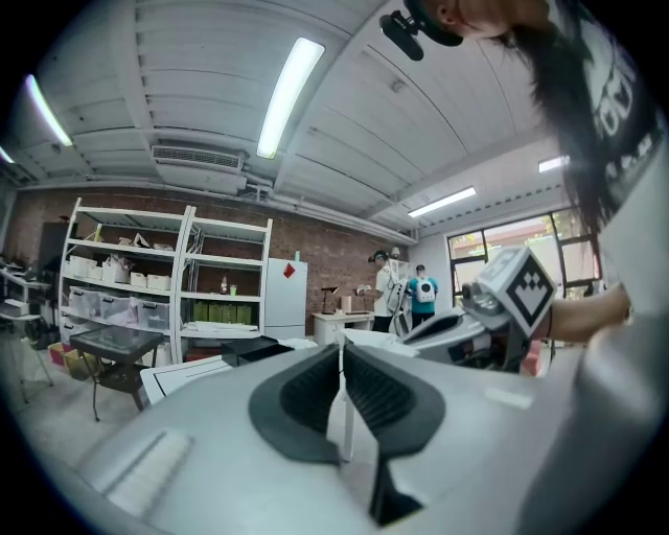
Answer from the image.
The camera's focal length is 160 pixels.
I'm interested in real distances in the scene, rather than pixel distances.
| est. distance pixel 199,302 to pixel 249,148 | 2.1 metres |
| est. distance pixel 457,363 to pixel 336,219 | 3.0 metres |
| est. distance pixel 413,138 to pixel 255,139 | 2.0 metres |
